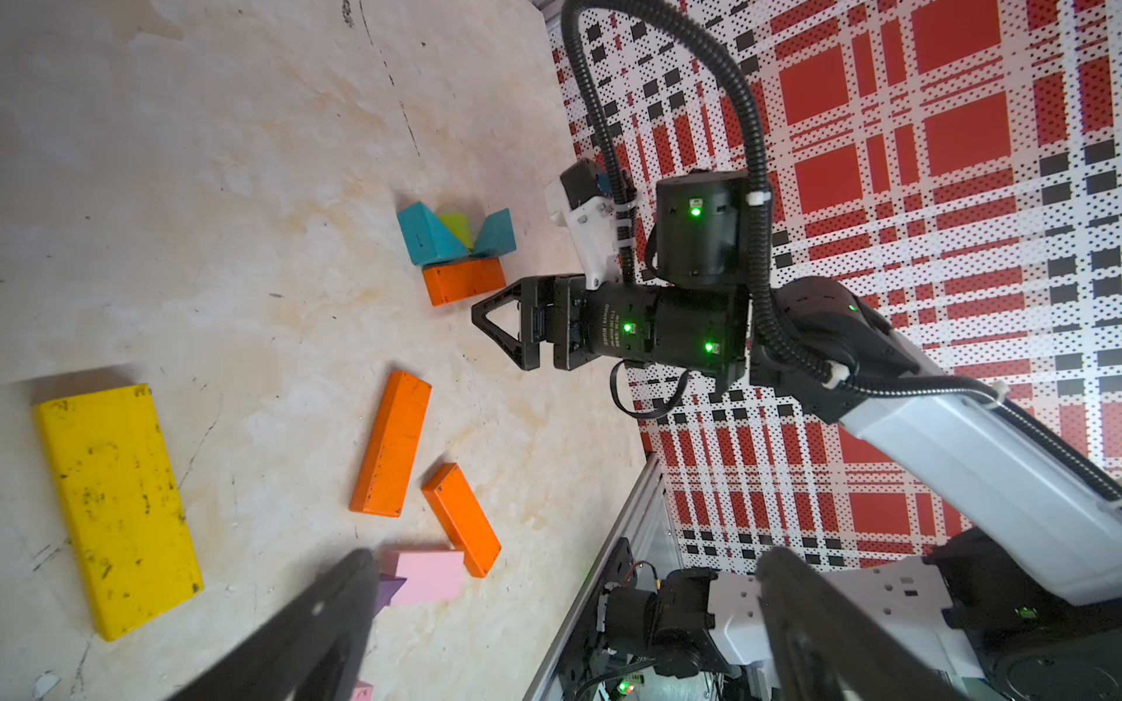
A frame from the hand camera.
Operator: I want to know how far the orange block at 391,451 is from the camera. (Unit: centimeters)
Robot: Approx. 26.0 centimeters.
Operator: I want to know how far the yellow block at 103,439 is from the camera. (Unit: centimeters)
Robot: Approx. 15.4 centimeters.
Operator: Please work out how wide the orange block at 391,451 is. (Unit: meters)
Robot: Approx. 0.030 meters.
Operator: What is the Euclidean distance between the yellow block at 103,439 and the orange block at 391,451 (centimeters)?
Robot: Approx. 12.9 centimeters.
